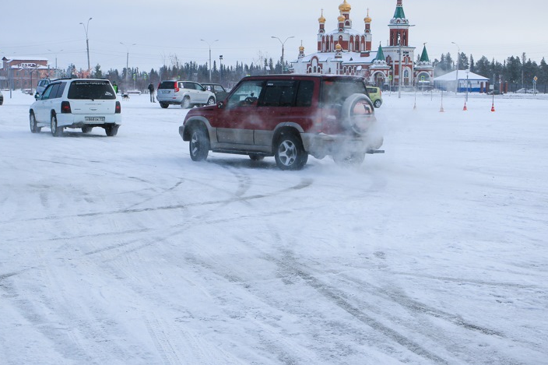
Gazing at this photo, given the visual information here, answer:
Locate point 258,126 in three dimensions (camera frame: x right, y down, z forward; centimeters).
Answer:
(-31, -116, 1388)

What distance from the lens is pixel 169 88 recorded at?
44.4 metres

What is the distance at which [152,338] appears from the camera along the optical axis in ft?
15.2

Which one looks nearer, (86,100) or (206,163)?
(206,163)

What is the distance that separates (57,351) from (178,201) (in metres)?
5.74

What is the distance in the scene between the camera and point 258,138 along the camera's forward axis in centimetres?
1393

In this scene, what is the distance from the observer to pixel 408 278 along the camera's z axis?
20.2ft

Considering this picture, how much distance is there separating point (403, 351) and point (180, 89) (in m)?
40.8

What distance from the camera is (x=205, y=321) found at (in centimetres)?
502

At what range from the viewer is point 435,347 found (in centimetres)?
457

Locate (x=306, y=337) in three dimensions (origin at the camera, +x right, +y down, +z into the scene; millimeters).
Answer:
(223, 1073, 4726)

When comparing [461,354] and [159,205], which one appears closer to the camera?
[461,354]

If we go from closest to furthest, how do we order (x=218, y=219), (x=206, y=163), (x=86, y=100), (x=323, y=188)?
(x=218, y=219)
(x=323, y=188)
(x=206, y=163)
(x=86, y=100)

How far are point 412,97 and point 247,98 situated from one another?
68.0 m

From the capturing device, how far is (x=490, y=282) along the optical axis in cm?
602

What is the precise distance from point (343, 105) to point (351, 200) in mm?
3382

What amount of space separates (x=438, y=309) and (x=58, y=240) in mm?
4326

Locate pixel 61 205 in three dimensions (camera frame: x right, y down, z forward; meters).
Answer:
(-3.06, 0.32, 9.70)

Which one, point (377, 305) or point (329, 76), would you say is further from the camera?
point (329, 76)

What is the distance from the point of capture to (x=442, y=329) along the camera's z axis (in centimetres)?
489

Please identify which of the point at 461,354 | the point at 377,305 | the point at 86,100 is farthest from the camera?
the point at 86,100

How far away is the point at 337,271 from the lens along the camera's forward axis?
6.38m

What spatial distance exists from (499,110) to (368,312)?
43.1m
